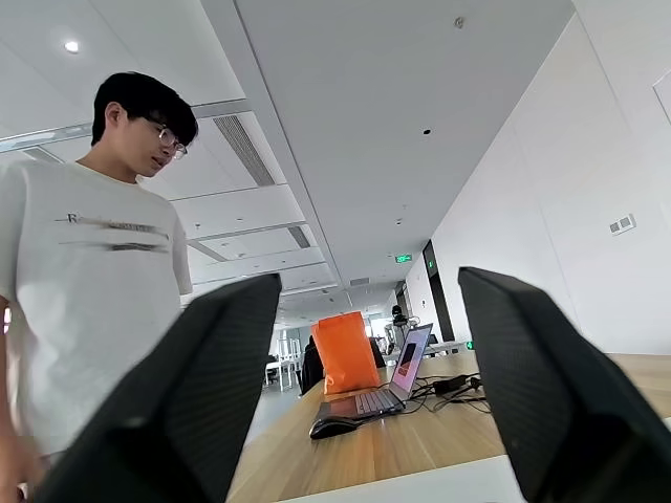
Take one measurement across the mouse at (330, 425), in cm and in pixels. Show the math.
Real size ≈ 11.1 cm
Edge pixels: (310, 431), (354, 420)
Apparent size = √((354 - 310)² + (431 - 420)²) = 45 px
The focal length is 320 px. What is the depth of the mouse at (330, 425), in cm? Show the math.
Depth = focal length · real size / apparent size = 320 · 11.1 / 45 = 78.9 cm
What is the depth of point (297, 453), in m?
0.688
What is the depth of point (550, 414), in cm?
5.8
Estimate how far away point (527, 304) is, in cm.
6.7
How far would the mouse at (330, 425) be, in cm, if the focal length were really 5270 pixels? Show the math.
Depth = focal length · real size / apparent size = 5270 · 11.1 / 45 = 1299.9 cm
